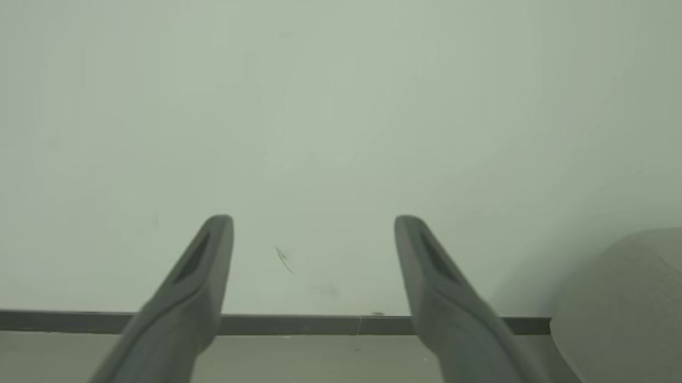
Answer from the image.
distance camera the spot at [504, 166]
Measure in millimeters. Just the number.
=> 661
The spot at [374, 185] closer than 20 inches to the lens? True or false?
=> False
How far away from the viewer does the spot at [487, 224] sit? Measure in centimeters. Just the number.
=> 72.0
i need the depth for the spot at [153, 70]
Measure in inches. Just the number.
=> 19.9
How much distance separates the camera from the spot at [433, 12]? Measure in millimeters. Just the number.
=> 520
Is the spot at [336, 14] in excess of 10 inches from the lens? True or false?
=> True
